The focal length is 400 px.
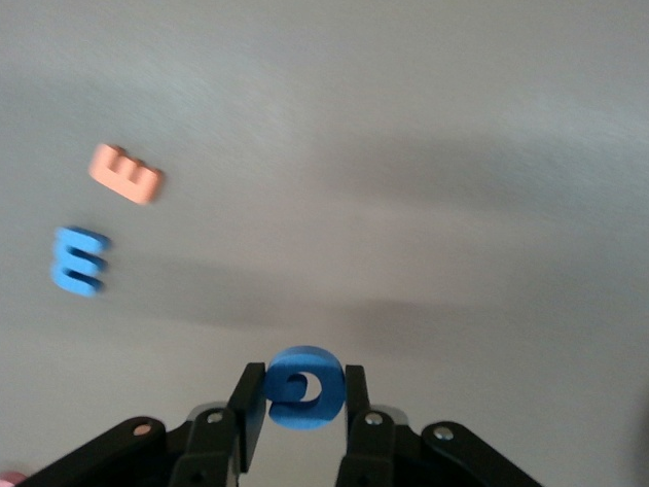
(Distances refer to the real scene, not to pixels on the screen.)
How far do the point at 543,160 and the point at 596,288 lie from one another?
0.258 feet

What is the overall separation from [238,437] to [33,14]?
0.732 feet

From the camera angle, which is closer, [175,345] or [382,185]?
[382,185]

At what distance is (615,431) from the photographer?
0.779 ft

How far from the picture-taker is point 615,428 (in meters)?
0.237

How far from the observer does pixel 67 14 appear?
0.198 metres

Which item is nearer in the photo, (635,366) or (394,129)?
(394,129)

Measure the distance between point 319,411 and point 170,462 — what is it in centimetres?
5.8

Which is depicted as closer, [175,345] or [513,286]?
[513,286]

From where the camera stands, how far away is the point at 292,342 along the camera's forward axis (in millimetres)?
236

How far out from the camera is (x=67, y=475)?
9.3 cm

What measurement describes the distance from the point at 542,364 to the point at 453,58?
177 millimetres

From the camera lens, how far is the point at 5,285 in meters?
0.240

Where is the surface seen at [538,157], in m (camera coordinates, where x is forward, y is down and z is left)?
(0.200, -0.044, -0.109)

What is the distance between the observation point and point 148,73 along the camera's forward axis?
0.665ft

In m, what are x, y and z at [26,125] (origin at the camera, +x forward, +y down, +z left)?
(0.214, -0.063, 0.160)

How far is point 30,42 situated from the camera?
0.666ft

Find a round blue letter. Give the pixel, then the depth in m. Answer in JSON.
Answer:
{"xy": [303, 387], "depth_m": 0.149}
